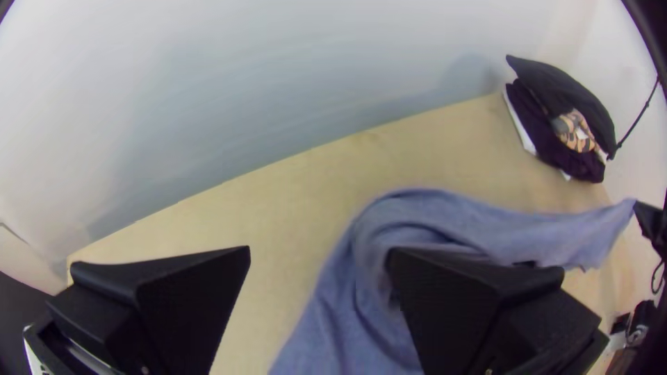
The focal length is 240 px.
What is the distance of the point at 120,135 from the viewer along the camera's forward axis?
29.0 centimetres

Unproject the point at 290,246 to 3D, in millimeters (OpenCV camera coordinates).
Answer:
(-30, 63, 271)

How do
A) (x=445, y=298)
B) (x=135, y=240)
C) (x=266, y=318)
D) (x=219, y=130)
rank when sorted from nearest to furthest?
(x=445, y=298) < (x=266, y=318) < (x=135, y=240) < (x=219, y=130)

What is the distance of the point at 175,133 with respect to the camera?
34.6 centimetres

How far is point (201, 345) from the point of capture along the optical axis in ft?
0.21

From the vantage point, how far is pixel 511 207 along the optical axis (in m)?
0.28

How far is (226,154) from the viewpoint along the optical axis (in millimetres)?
434

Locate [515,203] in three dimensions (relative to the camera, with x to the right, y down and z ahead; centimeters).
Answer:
(31.0, 1.7, 27.8)

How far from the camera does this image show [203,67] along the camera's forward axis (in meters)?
0.28

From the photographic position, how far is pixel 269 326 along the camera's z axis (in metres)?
0.23

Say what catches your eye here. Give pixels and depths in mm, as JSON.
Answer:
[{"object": "blue cloth", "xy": [347, 326], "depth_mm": 223}]

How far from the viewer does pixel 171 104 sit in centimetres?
30.3

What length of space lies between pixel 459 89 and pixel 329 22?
0.46 metres

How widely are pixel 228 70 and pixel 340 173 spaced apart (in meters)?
0.23

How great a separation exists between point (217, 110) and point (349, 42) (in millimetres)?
246

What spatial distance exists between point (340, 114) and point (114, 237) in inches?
18.94

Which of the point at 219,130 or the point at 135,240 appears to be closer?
the point at 135,240

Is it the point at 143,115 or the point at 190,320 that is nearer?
the point at 190,320
